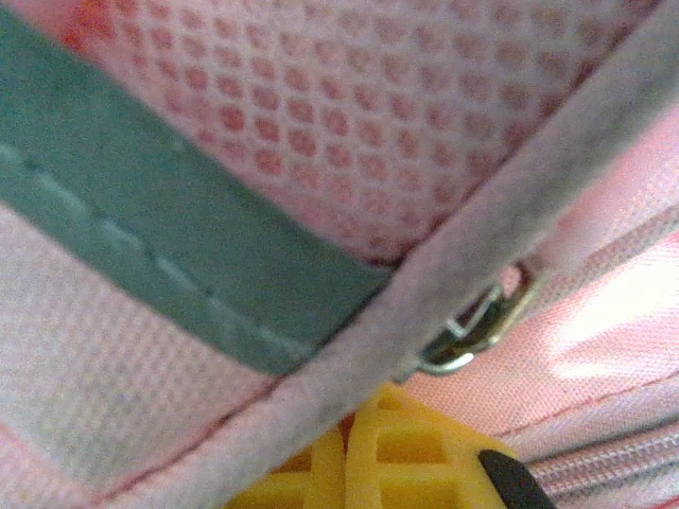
**Please report the distance between the lens and the surface at (328, 453). Measure in centimeters. A rough figure will do.**
6cm, roughly.

**Report the depth value at the surface at (377, 439). Measure in centimeters. A rough figure will do.**
It's about 7cm away.

**Report the depth value at the surface at (450, 433). Measure in centimeters. A rough figure will do.**
Roughly 7cm.

